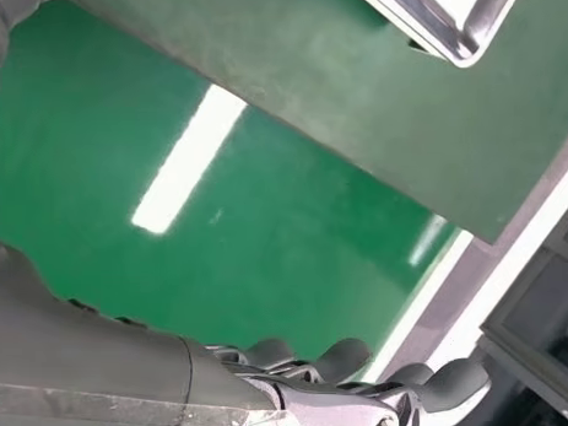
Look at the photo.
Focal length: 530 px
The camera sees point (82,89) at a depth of 36.7 cm.
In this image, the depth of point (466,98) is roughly 51.2 cm.
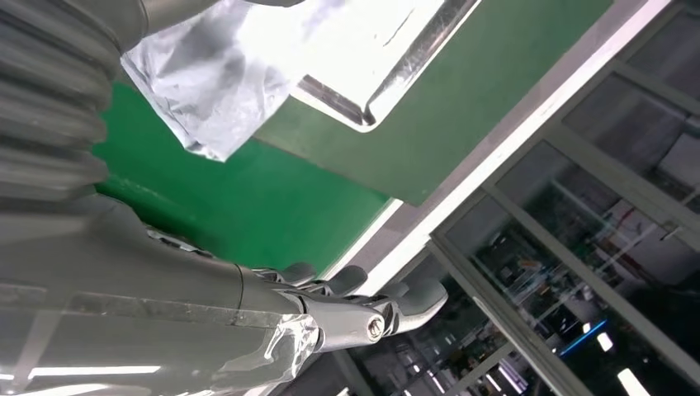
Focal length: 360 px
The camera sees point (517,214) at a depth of 231.8 cm.
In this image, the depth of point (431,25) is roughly 28.9 cm.
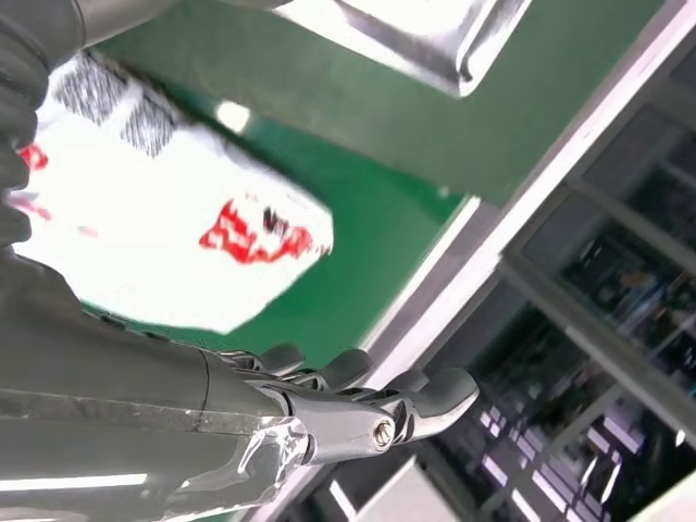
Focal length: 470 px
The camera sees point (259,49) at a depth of 33.3 cm.
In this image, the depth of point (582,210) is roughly 237.9 cm.
